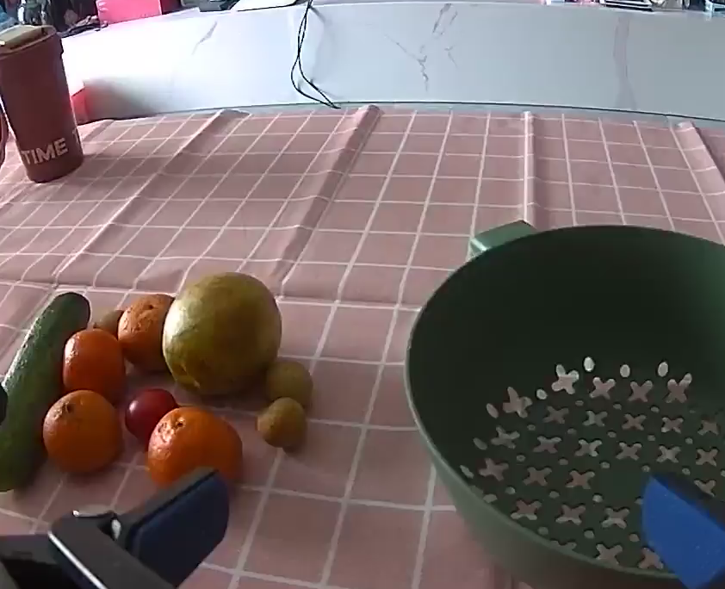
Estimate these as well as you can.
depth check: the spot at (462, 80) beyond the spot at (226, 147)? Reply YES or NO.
YES

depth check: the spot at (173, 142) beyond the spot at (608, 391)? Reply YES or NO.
YES

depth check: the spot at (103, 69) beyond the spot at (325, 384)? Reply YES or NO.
YES

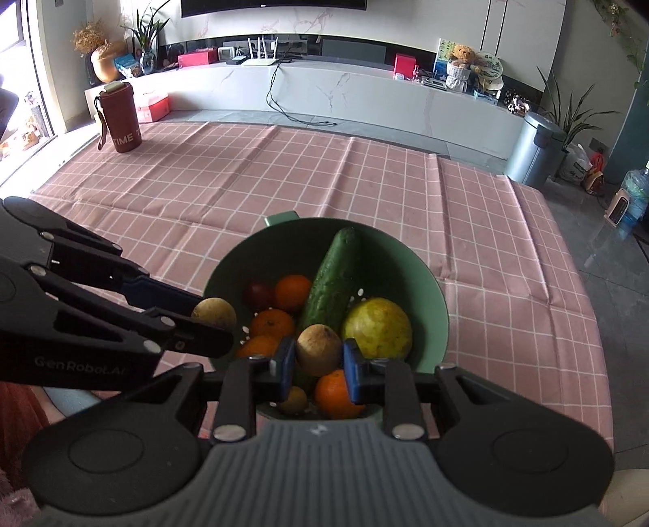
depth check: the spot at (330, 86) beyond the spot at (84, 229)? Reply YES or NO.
YES

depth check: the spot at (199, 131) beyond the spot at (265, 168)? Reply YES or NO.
YES

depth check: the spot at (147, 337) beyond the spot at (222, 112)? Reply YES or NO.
NO

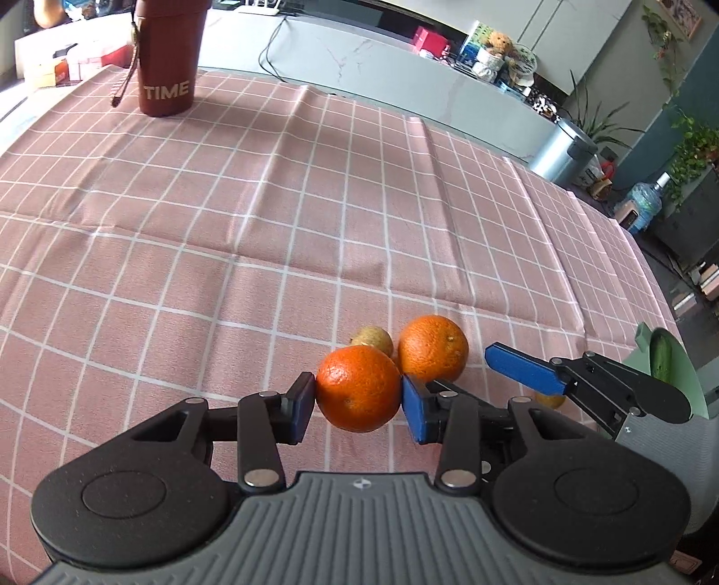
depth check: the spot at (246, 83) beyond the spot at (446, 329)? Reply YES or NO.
YES

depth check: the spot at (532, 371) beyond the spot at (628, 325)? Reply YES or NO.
NO

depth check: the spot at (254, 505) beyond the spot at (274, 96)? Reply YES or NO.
NO

